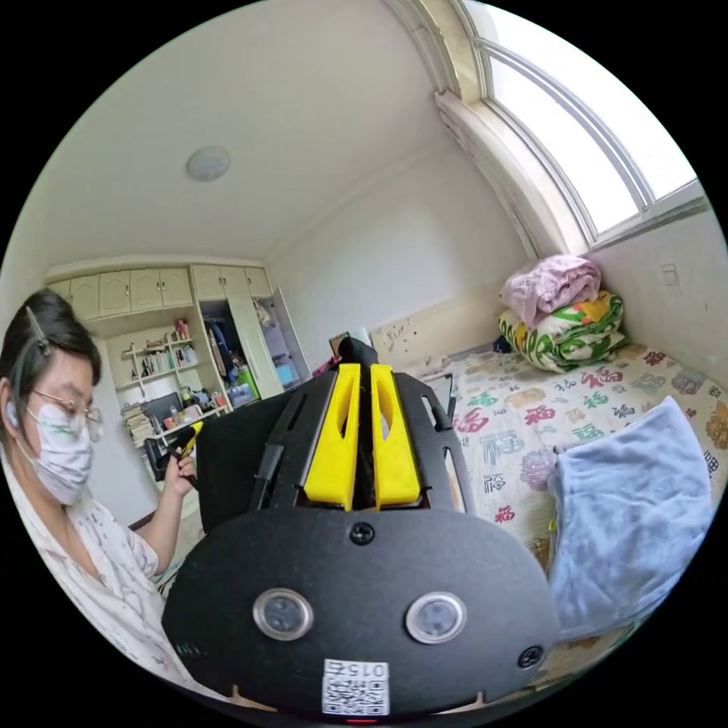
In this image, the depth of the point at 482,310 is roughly 3.25 m.
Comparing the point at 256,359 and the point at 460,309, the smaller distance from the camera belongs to the point at 460,309.
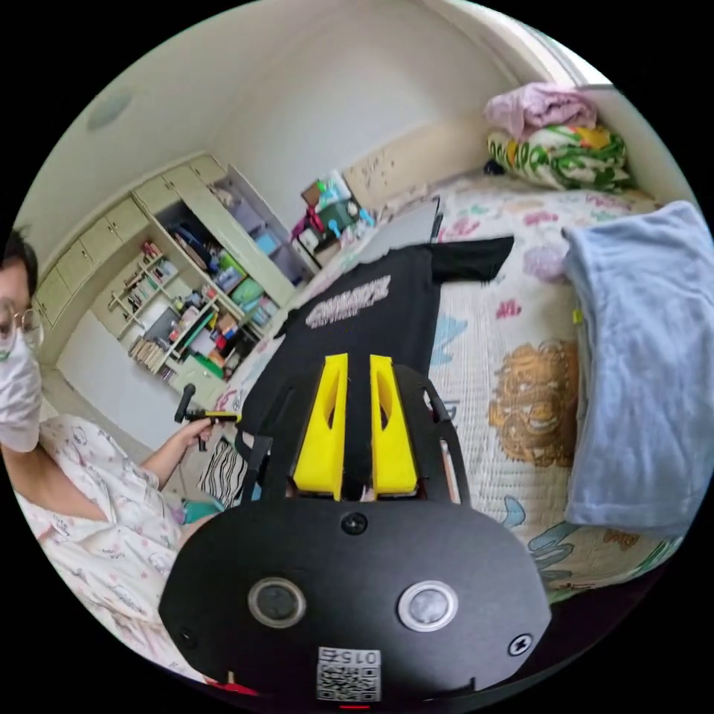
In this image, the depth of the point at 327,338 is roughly 1.02 m.
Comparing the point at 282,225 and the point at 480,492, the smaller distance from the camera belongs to the point at 480,492.
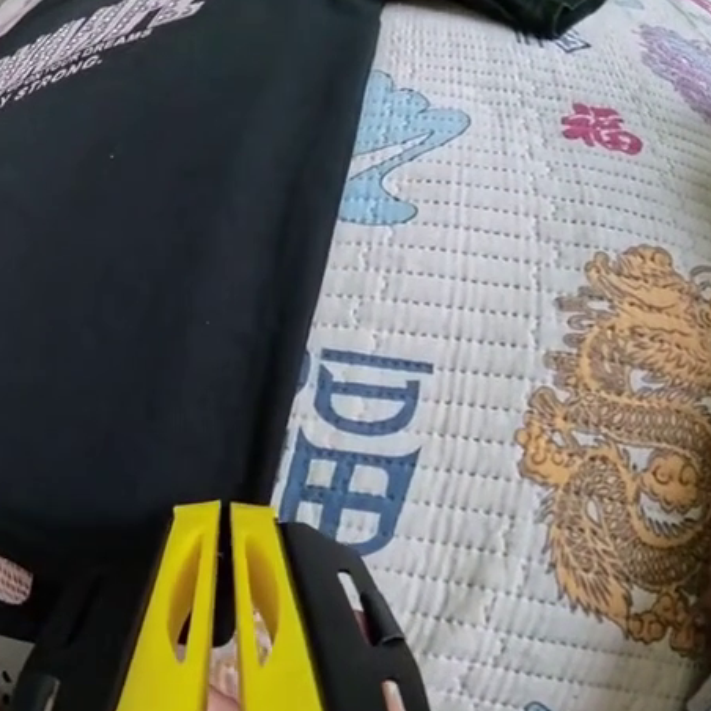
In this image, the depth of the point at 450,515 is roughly 0.32 m.
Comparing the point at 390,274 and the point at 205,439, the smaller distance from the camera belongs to the point at 205,439.
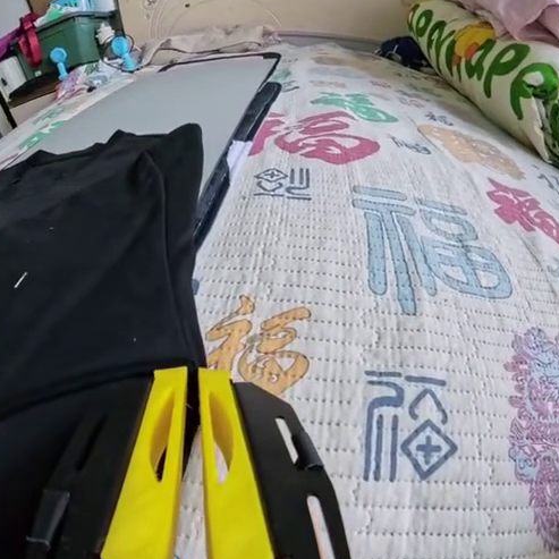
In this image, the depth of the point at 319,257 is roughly 0.41 m.
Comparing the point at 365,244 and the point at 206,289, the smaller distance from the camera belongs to the point at 206,289.
